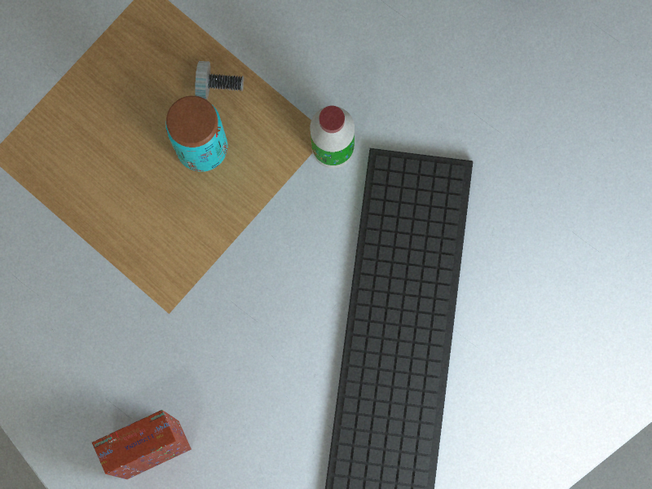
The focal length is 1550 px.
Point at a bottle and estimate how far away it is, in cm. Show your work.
Pixel: (332, 136)
Edge pixels: (310, 136), (354, 136)
Apparent size = 354 − 310 = 44 px
Actual size ≈ 5.1 cm
Depth = focal length × actual size / apparent size = 1550 × 5.1 / 44 = 179.7 cm
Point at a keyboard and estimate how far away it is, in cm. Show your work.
Pixel: (399, 323)
Edge pixels: (347, 318), (452, 331)
Apparent size = √((452 − 347)² + (331 − 318)²) = 106 px
Actual size ≈ 12.9 cm
Depth = focal length × actual size / apparent size = 1550 × 12.9 / 106 = 188.6 cm
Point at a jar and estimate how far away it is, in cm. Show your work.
Pixel: (196, 133)
Edge pixels: (171, 141), (222, 125)
Apparent size = √((222 − 171)² + (141 − 125)²) = 53 px
Actual size ≈ 6.3 cm
Depth = focal length × actual size / apparent size = 1550 × 6.3 / 53 = 184.2 cm
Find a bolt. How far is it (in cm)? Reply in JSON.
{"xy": [214, 81], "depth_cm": 193.1}
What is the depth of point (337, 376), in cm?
189.2
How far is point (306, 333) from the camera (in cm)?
190.2
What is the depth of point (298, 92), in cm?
195.9
